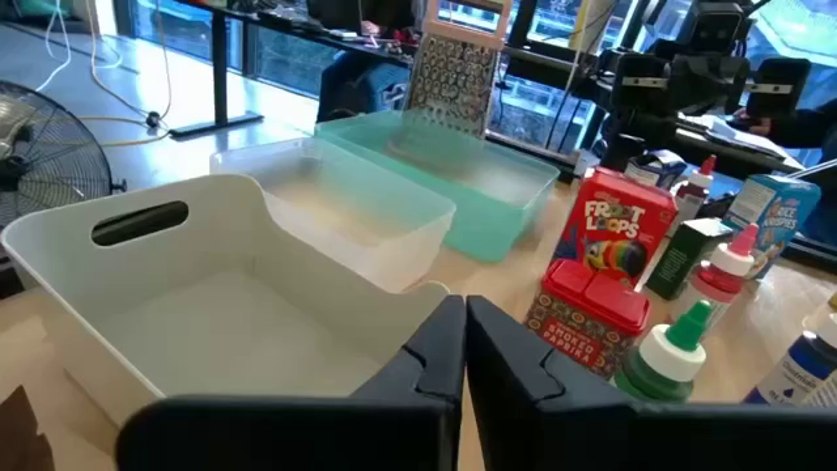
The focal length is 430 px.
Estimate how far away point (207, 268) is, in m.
0.306
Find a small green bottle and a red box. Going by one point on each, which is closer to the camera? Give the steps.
Small green bottle: pixel (661, 364), depth ≈ 21.1 cm
Red box: pixel (623, 213), depth ≈ 33.7 cm
Comparison: 21.1 < 33.7
Closer to the camera: small green bottle
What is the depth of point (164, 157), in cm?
235.0
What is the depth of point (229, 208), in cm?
29.8
